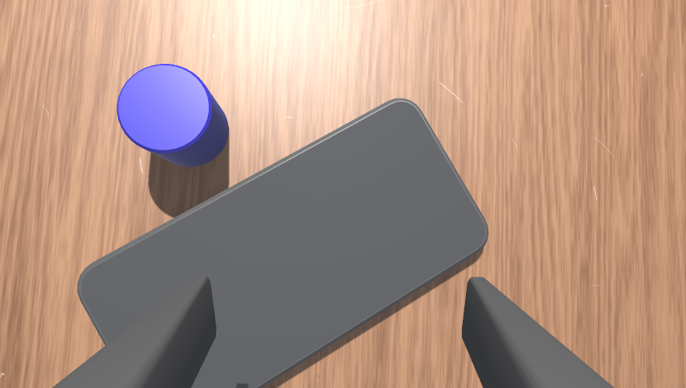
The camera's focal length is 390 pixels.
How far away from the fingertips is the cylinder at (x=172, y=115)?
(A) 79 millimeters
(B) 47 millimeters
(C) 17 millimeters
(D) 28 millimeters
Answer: A
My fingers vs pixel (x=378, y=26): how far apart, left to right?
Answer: 15 millimeters to the right.
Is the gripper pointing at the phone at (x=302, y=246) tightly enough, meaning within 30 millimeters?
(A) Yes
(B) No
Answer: A
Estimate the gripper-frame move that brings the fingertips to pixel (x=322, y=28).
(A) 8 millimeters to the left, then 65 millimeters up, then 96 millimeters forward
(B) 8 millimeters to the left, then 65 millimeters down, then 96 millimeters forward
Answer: A
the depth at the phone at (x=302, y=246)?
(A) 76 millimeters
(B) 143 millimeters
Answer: B
